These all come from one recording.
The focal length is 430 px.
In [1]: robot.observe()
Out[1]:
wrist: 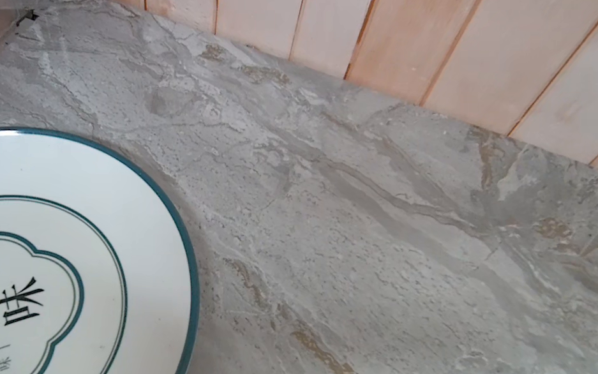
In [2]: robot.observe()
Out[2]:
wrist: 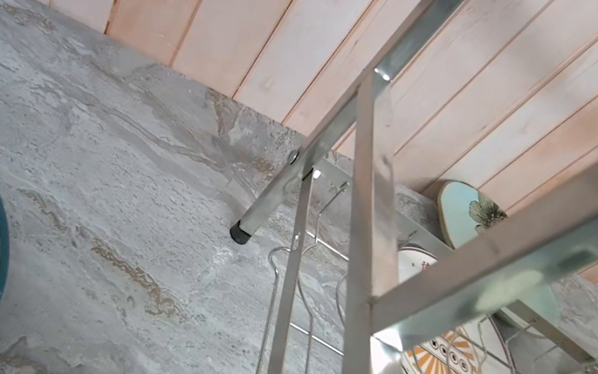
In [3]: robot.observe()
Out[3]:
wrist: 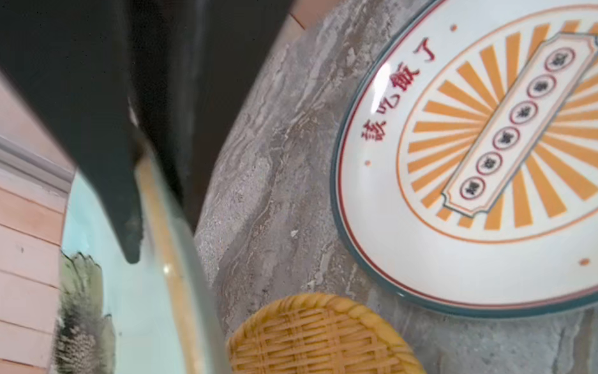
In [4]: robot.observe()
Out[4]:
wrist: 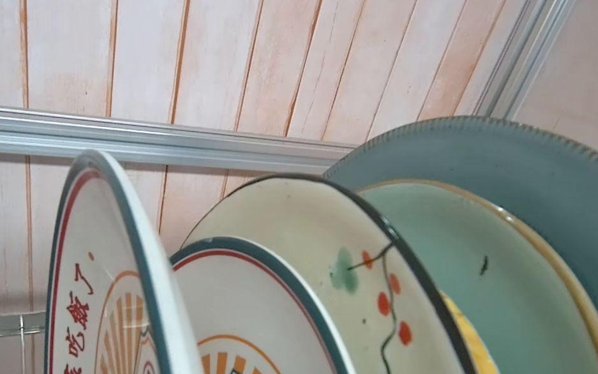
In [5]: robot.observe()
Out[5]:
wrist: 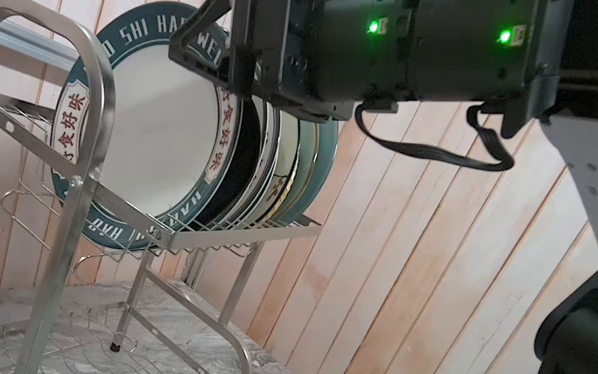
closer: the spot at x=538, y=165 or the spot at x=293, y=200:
The spot at x=293, y=200.
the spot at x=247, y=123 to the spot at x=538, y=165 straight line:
25 inches.
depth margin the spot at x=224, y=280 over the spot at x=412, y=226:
6 inches.
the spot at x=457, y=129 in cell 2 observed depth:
22 inches.
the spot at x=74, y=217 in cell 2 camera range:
10 inches.
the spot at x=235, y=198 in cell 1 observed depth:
10 inches.
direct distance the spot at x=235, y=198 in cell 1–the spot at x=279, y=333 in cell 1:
3 inches.
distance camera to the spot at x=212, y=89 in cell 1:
13 inches.
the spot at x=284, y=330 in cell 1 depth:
9 inches.
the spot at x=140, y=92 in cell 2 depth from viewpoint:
14 inches.
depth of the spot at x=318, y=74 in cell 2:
19 inches.
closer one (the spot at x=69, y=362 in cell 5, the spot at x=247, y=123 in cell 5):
The spot at x=247, y=123 in cell 5.
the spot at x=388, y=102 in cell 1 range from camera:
14 inches.
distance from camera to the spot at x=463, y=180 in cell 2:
24 inches.
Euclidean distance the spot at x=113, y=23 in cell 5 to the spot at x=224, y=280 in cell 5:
30 inches.
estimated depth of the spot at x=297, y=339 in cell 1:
9 inches.
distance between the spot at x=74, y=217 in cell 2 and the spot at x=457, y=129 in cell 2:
18 inches.
